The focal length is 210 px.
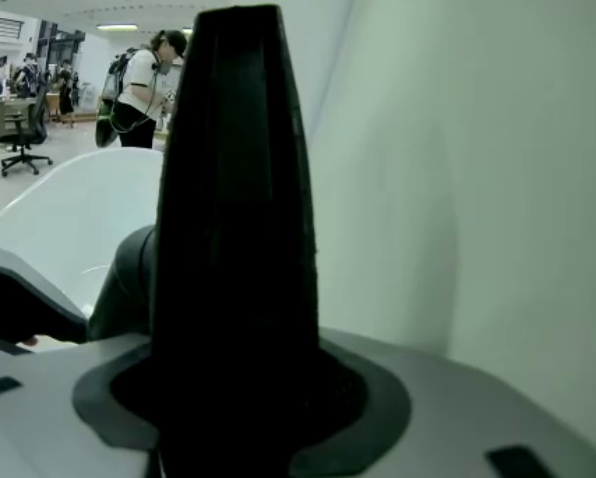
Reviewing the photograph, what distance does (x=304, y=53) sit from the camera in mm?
262

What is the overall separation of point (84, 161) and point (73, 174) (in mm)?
87

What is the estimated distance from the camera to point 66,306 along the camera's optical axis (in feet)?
0.298

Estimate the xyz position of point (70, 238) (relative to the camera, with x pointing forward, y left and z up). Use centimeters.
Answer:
(56.4, 94.6, -2.6)

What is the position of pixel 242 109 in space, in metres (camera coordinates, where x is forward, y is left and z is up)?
(0.071, 0.020, 0.051)

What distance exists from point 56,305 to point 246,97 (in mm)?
180

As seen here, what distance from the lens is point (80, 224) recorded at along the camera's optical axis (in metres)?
0.602

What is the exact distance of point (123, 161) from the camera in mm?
740

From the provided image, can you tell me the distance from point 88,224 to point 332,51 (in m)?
1.086

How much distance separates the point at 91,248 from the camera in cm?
65.9

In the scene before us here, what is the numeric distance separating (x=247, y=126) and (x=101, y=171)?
3.587 ft

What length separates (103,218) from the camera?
27.54 inches

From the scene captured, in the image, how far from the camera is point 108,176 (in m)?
0.695

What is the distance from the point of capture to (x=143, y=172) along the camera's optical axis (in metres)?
0.803

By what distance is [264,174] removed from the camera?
2.88 inches

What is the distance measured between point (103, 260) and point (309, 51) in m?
1.097

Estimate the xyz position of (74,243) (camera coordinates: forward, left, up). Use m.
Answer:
(0.585, 0.942, -0.051)
